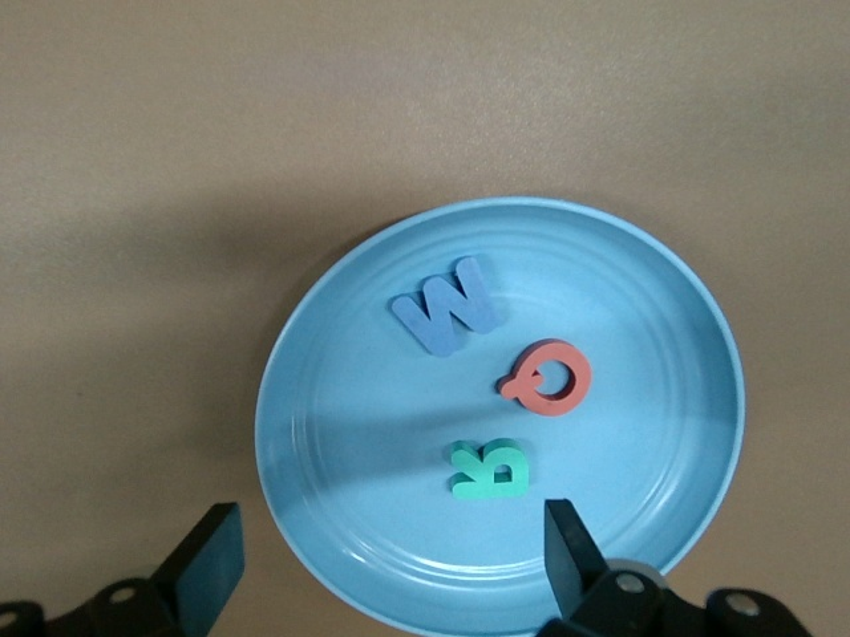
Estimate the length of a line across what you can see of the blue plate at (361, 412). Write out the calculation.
Real size ≈ 19.3 cm
Opposite edges: (274, 516), (719, 309)
Size in pixels = sqrt((719 - 274)^2 + (516 - 309)^2) = 491 px
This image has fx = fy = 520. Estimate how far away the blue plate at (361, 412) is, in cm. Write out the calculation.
Depth = focal length * real size / size in pixels = 520 * 19.3 / 491 = 20.4 cm
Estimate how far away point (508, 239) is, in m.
0.20
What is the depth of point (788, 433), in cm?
23.8
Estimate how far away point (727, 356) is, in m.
0.20
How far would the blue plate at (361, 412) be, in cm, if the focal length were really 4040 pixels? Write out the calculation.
Depth = focal length * real size / size in pixels = 4040 * 19.3 / 491 = 158.8 cm
